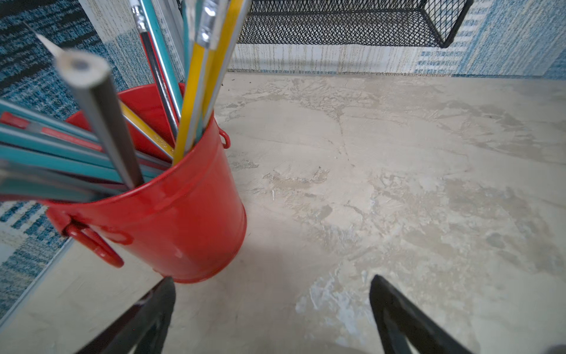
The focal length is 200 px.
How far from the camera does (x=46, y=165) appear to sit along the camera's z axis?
0.081m

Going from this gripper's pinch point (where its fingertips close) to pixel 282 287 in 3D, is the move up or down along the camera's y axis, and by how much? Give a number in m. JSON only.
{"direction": "down", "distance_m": 0.035}

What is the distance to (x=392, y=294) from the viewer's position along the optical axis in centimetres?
7.8

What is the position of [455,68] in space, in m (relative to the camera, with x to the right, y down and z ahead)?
(0.311, -0.164, 0.338)

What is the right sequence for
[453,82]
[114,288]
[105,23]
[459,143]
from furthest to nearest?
[453,82]
[105,23]
[459,143]
[114,288]

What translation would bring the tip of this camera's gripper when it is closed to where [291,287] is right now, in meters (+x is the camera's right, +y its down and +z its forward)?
(0.014, 0.035, 0.061)

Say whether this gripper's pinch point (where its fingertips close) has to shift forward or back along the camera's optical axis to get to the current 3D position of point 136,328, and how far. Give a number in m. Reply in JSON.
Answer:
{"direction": "back", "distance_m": 0.026}

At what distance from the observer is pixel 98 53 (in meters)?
0.274

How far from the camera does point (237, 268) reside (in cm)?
16.8

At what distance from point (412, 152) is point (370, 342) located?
0.625ft

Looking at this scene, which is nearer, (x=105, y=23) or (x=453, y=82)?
(x=105, y=23)

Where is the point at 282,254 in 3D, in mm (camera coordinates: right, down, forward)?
(8, 68, 172)

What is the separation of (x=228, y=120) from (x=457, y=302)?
11.88 inches

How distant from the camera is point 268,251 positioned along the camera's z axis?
17.4 cm

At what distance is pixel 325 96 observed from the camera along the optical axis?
0.321 metres

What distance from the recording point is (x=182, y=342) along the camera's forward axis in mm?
140

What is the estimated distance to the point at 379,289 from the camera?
3.44 inches

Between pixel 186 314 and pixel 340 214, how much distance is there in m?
0.150

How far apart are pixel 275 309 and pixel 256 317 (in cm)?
1.5

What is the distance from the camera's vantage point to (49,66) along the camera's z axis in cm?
22.4

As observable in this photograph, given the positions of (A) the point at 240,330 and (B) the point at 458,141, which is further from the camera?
(B) the point at 458,141

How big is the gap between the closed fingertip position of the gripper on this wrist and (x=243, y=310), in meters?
0.075

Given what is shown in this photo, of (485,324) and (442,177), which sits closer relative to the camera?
(485,324)

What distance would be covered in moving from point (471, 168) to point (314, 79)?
0.830 ft

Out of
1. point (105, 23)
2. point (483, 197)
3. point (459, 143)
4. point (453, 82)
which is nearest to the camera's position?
point (483, 197)

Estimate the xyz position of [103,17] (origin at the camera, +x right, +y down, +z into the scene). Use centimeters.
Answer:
(-23.7, -20.2, 27.6)

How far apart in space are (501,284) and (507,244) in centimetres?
3.6
